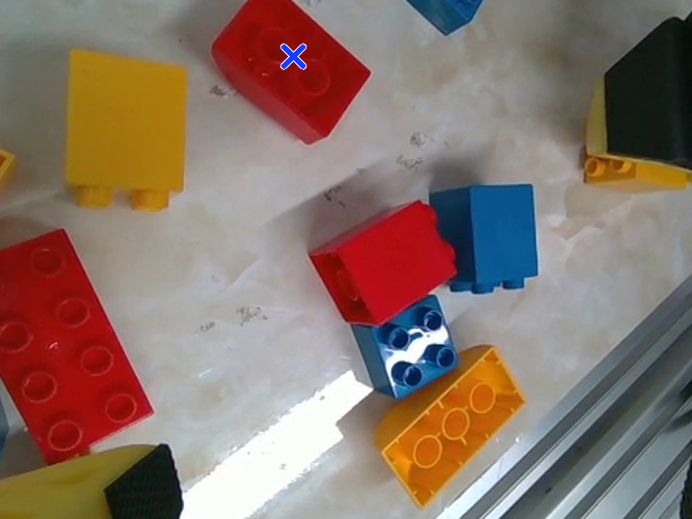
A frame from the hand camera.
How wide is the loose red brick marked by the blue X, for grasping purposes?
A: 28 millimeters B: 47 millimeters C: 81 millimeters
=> B: 47 millimeters
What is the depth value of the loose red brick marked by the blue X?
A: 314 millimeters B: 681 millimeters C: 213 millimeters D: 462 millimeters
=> C: 213 millimeters
